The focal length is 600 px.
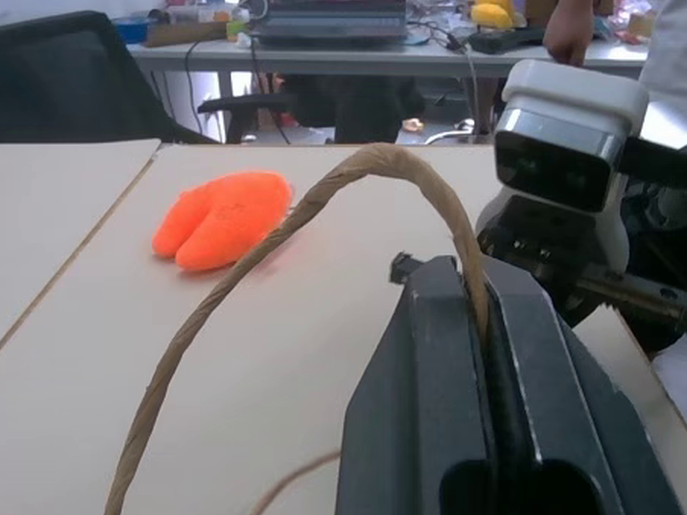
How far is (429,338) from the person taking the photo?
6.9 centimetres

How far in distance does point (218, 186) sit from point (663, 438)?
1.254 ft

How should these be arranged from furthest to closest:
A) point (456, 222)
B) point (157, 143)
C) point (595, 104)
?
point (157, 143), point (595, 104), point (456, 222)

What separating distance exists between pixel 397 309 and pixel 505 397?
0.021m

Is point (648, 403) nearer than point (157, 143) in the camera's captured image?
Yes

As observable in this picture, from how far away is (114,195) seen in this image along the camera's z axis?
63.6cm

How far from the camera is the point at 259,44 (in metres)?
1.173

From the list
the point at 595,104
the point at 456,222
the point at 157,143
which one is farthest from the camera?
the point at 157,143

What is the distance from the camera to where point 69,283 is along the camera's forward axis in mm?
492

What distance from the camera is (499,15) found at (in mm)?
1174

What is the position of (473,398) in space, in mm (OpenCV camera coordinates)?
(14, 15, 62)

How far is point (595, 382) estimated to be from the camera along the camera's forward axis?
65 millimetres

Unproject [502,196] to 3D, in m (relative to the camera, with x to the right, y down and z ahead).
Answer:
(0.066, -0.025, 0.241)

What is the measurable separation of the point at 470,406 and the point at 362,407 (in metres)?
0.014

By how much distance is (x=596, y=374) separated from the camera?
0.066 metres

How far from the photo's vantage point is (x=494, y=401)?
6.5 centimetres

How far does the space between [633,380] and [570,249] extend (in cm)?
14.6

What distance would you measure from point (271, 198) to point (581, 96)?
1.128 feet

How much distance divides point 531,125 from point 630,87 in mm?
38

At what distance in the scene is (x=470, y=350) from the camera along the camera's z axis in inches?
2.65

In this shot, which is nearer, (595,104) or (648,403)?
(595,104)

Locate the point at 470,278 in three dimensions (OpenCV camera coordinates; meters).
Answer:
(0.017, 0.003, 0.078)
